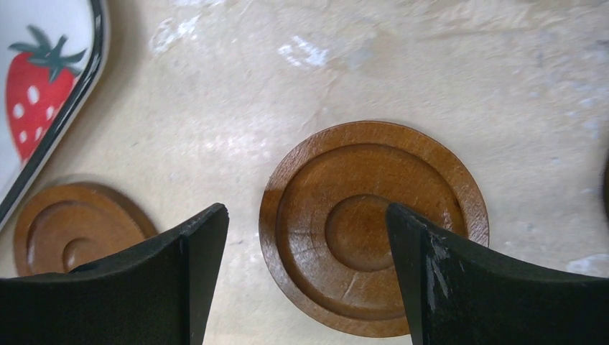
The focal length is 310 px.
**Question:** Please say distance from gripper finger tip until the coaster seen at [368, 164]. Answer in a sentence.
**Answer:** The separation between the fingertips and the coaster seen at [368, 164] measures 0.036m.

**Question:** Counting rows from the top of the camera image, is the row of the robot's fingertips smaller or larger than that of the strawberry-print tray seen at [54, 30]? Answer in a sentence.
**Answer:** The row number is larger for the robot's fingertips.

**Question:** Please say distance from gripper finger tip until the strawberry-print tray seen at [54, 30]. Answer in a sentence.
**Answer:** The separation between the fingertips and the strawberry-print tray seen at [54, 30] measures 0.176m.

